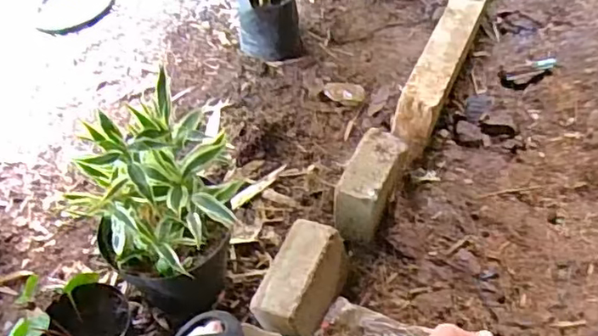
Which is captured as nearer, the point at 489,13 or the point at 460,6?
the point at 460,6

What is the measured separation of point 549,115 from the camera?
133.0 centimetres

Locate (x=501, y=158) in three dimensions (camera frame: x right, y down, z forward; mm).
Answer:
(439, -21, 1250)

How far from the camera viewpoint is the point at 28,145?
1321 millimetres

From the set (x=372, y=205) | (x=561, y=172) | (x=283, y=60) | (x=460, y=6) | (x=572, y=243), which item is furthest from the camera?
(x=283, y=60)

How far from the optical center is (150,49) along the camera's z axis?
59.09 inches

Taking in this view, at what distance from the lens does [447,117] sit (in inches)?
51.10

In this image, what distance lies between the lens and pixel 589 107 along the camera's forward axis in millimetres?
1335

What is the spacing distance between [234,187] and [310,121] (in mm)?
432

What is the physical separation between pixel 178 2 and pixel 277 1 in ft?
1.19

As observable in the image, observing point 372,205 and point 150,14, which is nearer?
point 372,205

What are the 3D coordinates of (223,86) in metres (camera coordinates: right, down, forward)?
(-0.184, -0.199, 1.414)

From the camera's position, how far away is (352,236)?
3.561ft

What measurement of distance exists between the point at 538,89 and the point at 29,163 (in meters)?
1.19

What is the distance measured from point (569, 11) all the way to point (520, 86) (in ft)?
1.18

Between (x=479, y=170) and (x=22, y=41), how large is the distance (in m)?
1.25

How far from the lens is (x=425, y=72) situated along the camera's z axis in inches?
47.51

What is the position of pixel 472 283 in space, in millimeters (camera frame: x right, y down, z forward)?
(315, 210, 1045)

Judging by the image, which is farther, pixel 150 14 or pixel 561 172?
pixel 150 14

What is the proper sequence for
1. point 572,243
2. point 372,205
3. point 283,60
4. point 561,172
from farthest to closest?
point 283,60
point 561,172
point 572,243
point 372,205

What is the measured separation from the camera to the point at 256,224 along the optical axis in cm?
115.0

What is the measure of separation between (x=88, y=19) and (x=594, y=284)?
1.41 m

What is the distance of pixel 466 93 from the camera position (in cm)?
135.7
